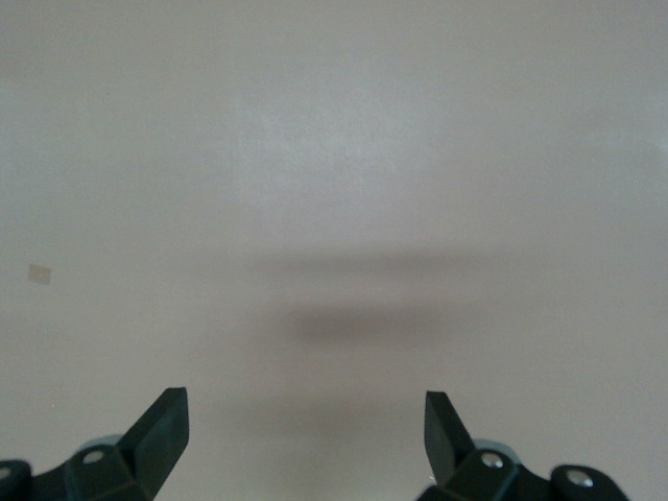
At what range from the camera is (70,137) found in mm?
520

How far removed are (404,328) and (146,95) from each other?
0.45 meters

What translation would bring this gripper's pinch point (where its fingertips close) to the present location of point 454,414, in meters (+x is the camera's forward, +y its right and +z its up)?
(-0.035, 0.049, 0.008)

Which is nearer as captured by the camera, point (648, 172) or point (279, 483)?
point (648, 172)

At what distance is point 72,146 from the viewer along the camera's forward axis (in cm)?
52.1

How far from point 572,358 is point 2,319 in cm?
79.5

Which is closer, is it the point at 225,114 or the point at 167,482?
the point at 225,114

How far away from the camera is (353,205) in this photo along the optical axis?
0.53 metres

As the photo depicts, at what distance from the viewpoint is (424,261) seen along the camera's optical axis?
0.54m

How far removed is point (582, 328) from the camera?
55.1cm

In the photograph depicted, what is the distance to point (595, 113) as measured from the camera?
0.51 meters

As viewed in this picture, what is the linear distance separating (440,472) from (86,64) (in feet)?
1.97

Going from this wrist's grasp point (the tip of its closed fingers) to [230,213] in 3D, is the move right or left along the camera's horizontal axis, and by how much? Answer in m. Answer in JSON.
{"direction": "left", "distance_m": 0.130}

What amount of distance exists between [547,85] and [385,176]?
233 mm

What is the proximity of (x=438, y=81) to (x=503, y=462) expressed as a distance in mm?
492

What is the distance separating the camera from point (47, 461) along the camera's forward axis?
0.59 metres

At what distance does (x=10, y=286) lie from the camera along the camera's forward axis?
21.66 inches

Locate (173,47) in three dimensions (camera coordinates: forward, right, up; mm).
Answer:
(502, -204, 257)

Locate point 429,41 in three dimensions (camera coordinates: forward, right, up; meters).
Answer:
(0.498, 0.115, 0.262)

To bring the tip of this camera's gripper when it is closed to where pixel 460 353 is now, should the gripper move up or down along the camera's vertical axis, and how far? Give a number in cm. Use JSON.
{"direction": "down", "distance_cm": 8.0}

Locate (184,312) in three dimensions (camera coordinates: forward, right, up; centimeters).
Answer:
(55.3, -20.9, -8.3)

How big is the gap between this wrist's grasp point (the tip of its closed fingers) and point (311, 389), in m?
0.43

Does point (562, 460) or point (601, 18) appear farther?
point (562, 460)

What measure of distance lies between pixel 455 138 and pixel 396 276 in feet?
0.64

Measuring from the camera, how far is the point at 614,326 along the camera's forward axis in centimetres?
55.0
